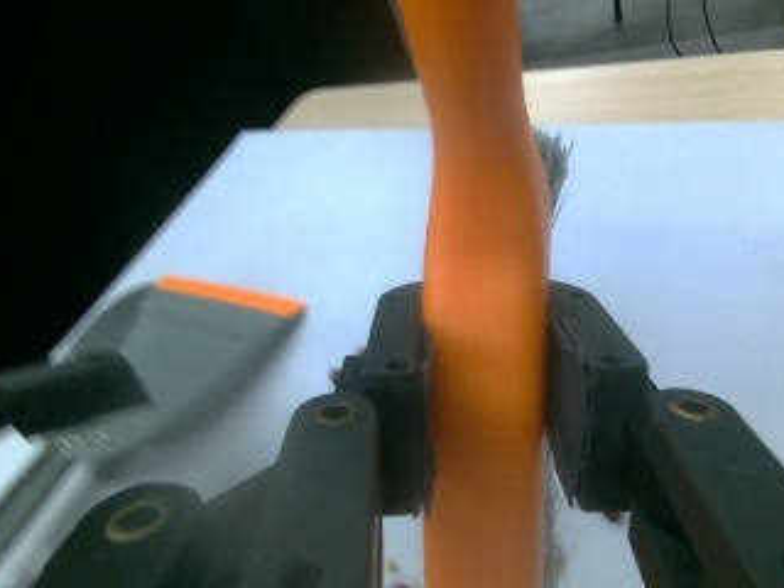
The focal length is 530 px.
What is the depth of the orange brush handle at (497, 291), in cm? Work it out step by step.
Real size ≈ 2.0 cm
Endpoints: (425, 295), (545, 290)
Apparent size = √((545 − 425)² + (295 − 290)²) = 120 px
Distance from the camera = focal length × real size ÷ apparent size = 530 × 2.0 ÷ 120 = 8.8 cm
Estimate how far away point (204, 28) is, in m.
1.015
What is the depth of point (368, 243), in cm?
38.7
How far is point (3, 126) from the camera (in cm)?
79.7
